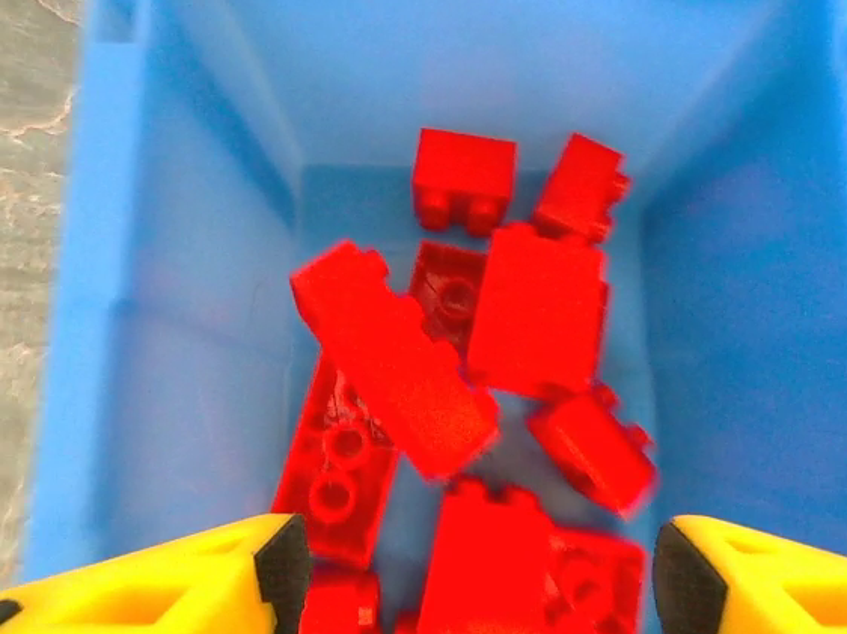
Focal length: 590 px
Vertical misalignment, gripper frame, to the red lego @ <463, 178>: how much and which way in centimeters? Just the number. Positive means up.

3.2

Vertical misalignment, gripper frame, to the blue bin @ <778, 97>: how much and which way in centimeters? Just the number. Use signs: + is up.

6.0

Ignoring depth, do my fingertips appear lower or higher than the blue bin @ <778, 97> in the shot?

lower

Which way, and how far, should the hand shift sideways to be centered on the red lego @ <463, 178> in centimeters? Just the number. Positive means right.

-0.7

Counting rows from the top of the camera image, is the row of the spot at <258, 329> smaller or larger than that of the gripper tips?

smaller

